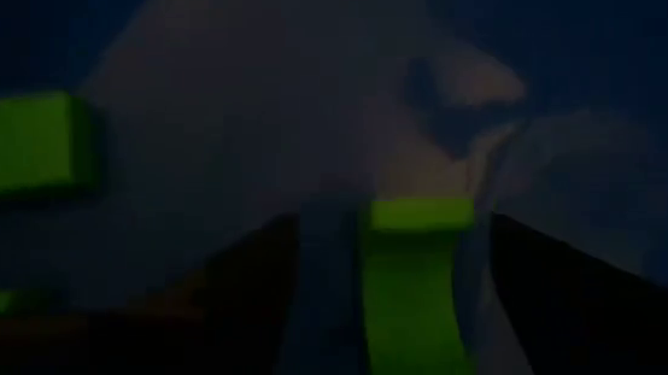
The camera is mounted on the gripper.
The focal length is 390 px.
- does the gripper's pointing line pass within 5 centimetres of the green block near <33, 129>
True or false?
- false
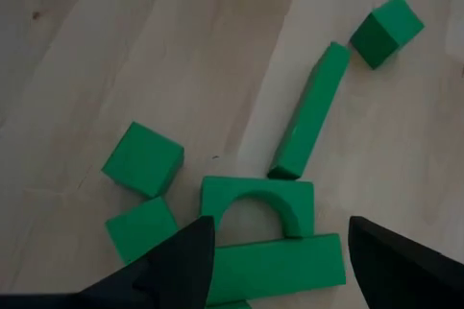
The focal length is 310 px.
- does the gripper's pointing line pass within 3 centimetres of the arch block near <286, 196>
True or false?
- true
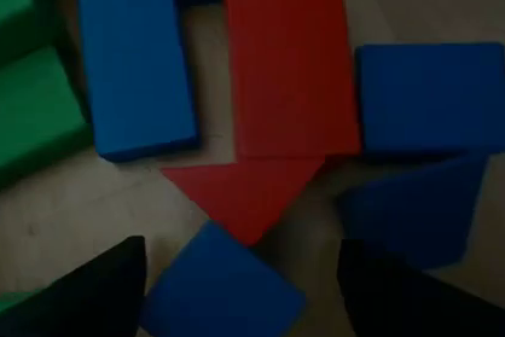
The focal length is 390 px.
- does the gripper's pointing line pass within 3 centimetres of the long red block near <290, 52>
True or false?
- false
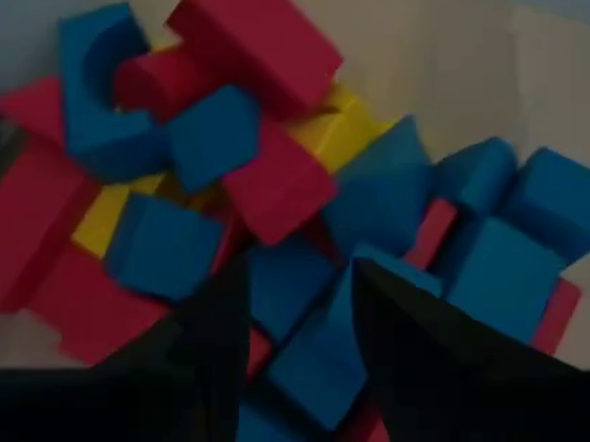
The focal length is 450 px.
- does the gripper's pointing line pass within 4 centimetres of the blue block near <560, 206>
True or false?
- false
